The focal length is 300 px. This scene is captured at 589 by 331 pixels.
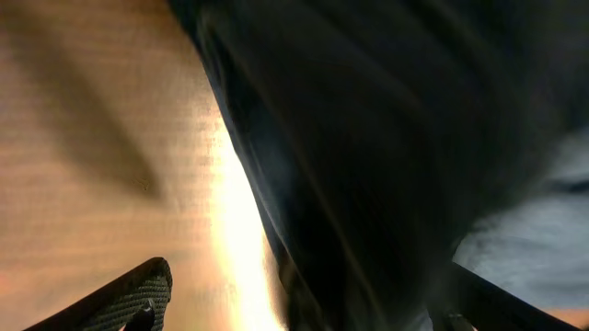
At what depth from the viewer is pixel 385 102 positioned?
0.344 ft

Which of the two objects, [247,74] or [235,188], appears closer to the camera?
[247,74]

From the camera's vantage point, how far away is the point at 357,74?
0.316ft

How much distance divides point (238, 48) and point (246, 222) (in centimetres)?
6.8

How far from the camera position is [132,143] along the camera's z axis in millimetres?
92

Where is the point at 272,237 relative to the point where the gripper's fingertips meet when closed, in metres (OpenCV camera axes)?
(-0.009, -0.002, 0.035)

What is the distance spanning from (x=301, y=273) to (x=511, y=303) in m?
0.094

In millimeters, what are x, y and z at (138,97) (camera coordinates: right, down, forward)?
(-45, -20, 84)

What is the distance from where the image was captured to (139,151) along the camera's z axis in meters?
0.094

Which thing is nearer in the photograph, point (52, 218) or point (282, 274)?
point (52, 218)

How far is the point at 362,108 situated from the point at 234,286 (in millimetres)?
103

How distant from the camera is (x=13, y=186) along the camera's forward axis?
0.091 m

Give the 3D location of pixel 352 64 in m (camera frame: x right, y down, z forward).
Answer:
(0.018, -0.032, 0.094)

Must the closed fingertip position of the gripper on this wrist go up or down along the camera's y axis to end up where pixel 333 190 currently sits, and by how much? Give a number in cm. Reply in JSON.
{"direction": "up", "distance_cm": 2.4}

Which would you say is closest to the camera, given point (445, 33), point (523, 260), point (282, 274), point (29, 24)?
point (29, 24)

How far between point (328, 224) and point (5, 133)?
11.0 centimetres

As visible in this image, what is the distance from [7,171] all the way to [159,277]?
0.180 feet

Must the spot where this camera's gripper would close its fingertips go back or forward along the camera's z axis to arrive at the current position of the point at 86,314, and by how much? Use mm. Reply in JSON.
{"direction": "back", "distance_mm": 36}

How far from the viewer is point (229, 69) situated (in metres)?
0.087

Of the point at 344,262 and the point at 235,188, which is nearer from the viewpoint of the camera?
the point at 235,188

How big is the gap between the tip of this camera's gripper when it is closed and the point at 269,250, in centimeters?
4.2

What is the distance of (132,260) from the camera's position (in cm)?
11.9

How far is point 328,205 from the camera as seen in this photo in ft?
0.401

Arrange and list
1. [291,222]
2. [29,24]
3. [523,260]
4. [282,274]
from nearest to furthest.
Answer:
[29,24], [291,222], [282,274], [523,260]

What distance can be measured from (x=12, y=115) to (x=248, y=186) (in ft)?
0.231

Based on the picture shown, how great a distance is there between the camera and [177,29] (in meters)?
0.077

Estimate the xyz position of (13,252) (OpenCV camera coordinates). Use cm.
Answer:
(-10.0, 3.0, 10.4)
